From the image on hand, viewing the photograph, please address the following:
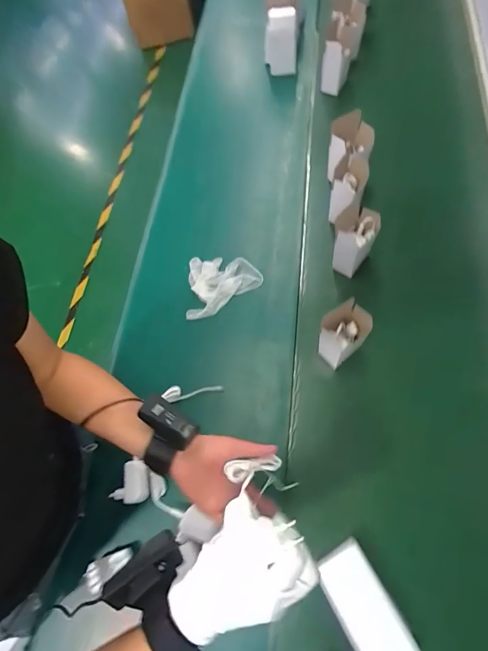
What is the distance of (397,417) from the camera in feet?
1.820

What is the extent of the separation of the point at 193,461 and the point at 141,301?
46.7 centimetres

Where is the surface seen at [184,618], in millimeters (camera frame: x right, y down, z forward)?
(-48, 235, 279)

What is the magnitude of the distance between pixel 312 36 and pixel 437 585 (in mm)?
1374

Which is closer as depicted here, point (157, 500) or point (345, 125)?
point (157, 500)

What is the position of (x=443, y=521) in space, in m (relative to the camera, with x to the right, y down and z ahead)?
(0.278, 0.272, 0.484)

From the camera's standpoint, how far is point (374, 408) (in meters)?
0.572

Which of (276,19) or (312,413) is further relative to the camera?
(276,19)

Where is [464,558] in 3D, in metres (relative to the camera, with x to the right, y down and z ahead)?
(0.290, 0.306, 0.456)

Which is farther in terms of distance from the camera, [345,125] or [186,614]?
[345,125]

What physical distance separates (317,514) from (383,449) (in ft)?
0.466

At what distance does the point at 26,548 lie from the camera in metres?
0.401

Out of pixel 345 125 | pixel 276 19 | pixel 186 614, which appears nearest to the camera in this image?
pixel 186 614

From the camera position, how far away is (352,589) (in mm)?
453

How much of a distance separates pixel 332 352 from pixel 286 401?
4.55 inches

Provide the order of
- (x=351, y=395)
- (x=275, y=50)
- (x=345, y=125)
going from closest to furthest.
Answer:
(x=351, y=395)
(x=345, y=125)
(x=275, y=50)

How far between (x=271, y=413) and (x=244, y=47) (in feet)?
5.339

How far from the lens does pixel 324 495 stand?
0.534 meters

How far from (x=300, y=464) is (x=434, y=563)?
212mm

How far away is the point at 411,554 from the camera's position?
0.476 meters

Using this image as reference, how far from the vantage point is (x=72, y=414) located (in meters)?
0.419

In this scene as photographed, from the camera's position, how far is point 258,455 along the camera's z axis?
432 mm

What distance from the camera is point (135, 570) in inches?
12.42
